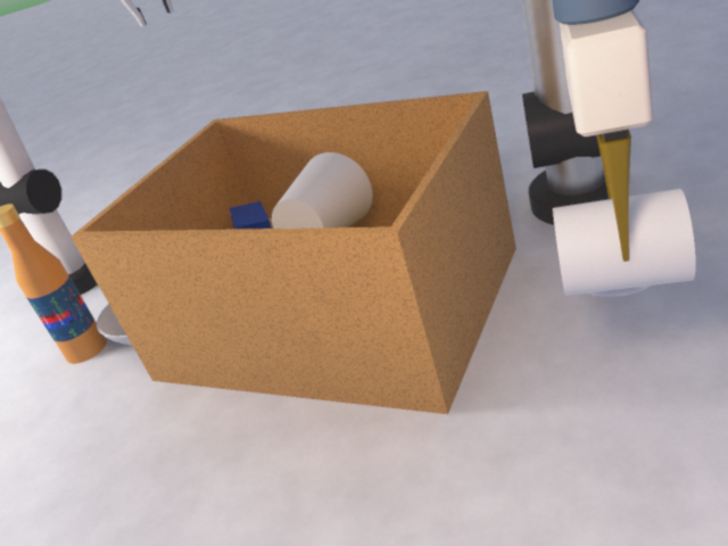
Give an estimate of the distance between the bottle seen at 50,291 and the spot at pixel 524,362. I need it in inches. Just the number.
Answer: 24
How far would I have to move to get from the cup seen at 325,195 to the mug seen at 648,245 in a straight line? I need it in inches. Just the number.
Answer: 14
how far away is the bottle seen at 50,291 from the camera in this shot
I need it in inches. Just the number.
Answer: 37
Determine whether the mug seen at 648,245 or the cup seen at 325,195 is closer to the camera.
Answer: mug
